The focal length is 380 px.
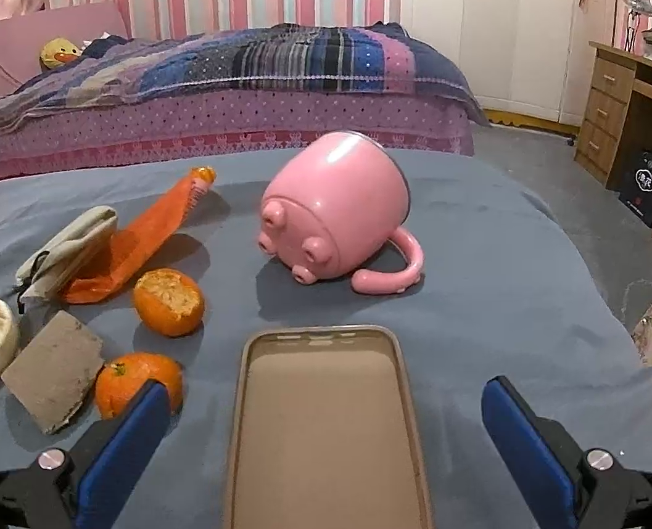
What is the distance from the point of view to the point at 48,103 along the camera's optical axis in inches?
39.56

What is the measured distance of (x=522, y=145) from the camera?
76.47 inches

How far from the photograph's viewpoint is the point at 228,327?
0.198 meters

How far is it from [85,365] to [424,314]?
0.589 ft

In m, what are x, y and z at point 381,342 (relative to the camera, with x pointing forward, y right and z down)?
(0.182, 0.027, 0.038)

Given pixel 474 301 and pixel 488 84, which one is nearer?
pixel 474 301

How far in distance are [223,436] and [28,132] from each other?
151.5 cm

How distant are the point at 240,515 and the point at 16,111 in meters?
1.635

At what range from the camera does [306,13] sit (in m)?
2.450

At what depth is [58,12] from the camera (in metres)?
1.665

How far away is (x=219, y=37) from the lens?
1734mm

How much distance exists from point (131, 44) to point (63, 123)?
173.2 centimetres

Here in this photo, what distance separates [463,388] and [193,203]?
0.187 meters

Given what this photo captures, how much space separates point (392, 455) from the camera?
138 mm

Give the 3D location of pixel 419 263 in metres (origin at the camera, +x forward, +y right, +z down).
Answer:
(0.223, 0.056, -0.001)

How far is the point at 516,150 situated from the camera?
1.873m

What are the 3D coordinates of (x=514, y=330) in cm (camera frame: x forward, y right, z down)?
(19.0, 10.4, 3.6)

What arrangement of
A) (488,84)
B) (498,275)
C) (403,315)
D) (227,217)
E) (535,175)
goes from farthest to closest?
(488,84)
(535,175)
(227,217)
(498,275)
(403,315)

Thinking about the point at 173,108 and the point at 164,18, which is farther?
the point at 164,18

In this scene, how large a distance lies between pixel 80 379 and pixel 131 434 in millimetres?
99

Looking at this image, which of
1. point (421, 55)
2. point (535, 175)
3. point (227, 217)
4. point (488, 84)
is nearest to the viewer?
point (227, 217)

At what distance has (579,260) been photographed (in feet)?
0.794

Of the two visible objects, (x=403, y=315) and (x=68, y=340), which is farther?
(x=403, y=315)
